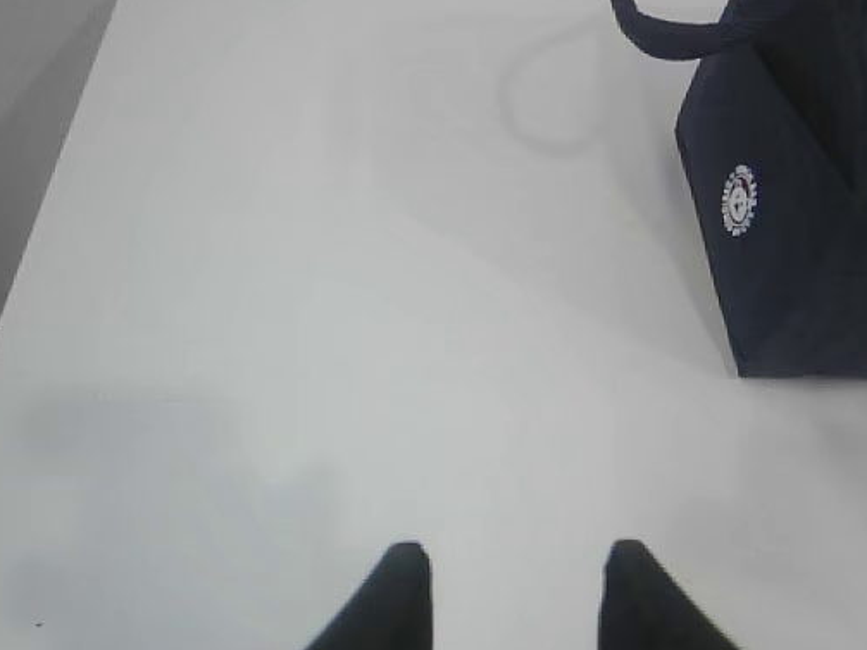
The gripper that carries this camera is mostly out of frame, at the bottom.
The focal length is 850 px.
### Compute the x-y correction (end-effector frame, no approach) needed to point the gripper at the small round white logo.
11.2 cm to the right / 1.0 cm up.

### please estimate depth for the bag at pixel (866, 131)
30.3 cm.

### In which direction and by how much should the end effector translate sideways to align with the bag at pixel (866, 131)?
12.6 cm to the right.

### What is the remaining forward travel for the fingers to reach the small round white logo?
32.2 cm.

